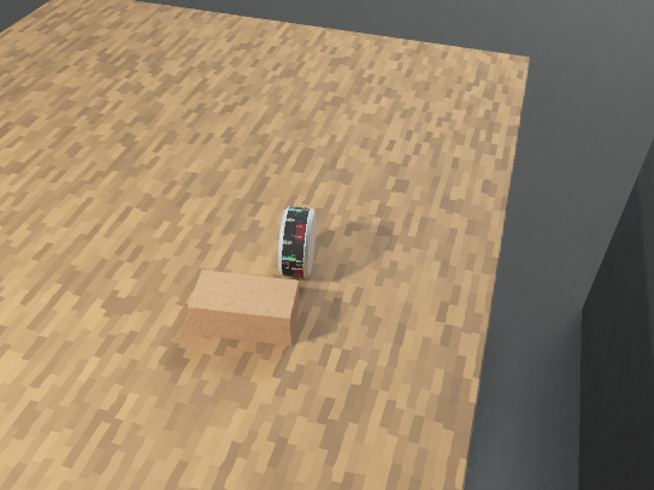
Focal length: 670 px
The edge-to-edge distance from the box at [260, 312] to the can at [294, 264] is 1.0 inches.
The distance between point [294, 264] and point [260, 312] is 3.4 inches.
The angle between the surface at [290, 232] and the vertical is 54°.
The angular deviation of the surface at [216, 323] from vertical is 0°.
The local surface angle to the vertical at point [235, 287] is 90°.
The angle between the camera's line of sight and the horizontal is 40°.
